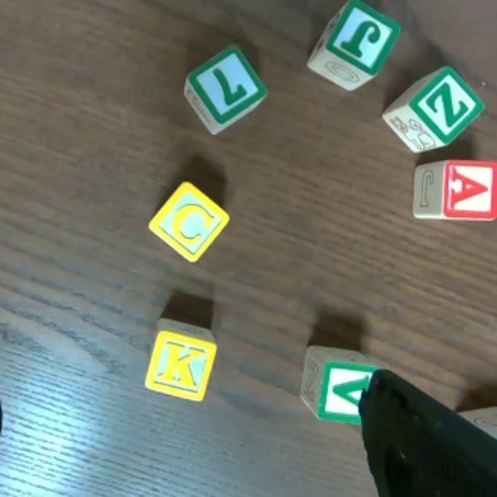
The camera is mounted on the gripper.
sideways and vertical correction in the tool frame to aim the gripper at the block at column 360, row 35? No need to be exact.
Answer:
The alignment correction needed for the block at column 360, row 35 in the end effector's frame is 9 centimeters right and 5 centimeters up.
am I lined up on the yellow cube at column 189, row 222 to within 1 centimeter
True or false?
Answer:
False
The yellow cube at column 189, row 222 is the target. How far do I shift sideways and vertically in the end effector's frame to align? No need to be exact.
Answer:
It's 1 centimeter to the right and 3 centimeters down in the gripper's frame.
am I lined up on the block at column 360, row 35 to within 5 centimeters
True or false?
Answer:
False
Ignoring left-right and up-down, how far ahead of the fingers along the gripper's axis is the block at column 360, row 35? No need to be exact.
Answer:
The block at column 360, row 35 is 19 centimeters ahead.
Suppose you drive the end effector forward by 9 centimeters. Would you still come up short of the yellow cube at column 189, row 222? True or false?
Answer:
True
